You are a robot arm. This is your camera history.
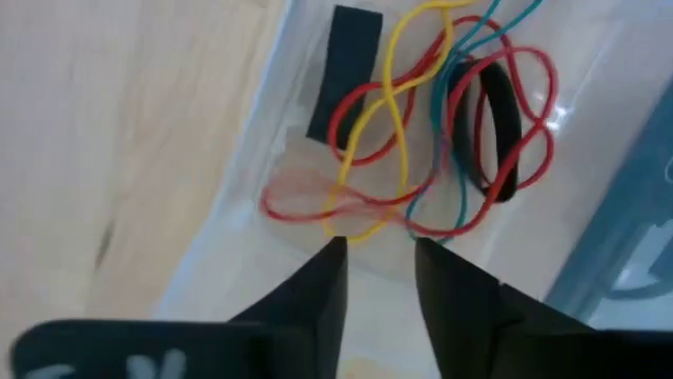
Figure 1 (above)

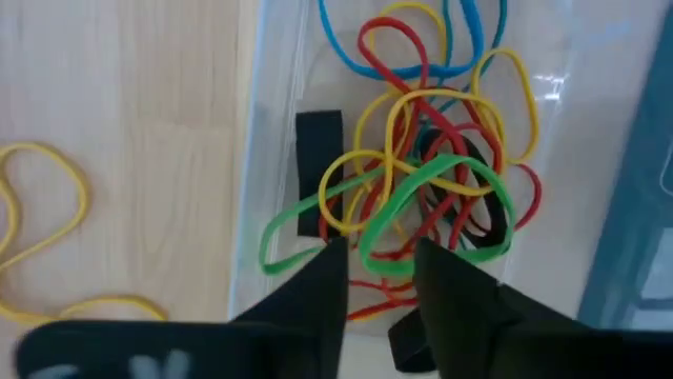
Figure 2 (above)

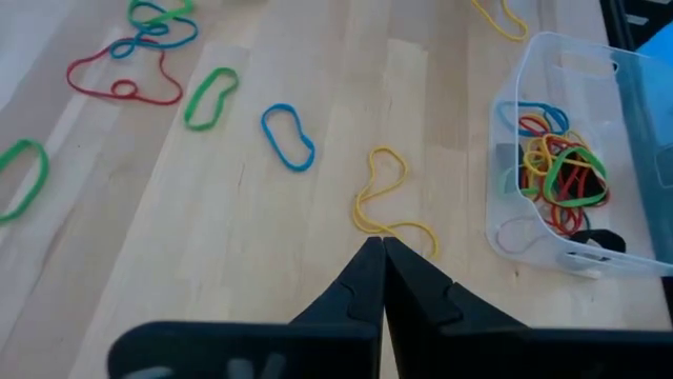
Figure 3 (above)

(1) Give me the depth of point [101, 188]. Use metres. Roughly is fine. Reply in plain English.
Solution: 0.28 metres.
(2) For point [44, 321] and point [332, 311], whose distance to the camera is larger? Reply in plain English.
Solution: Point [44, 321], it's more distant.
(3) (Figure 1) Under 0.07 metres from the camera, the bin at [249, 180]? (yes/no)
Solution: No.
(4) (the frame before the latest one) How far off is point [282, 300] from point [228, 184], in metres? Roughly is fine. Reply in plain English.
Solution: They're about 0.10 metres apart.
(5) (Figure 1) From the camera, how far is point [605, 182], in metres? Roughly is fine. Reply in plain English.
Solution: About 0.17 metres from the camera.
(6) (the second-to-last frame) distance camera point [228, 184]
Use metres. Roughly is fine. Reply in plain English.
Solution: That's 0.15 metres.
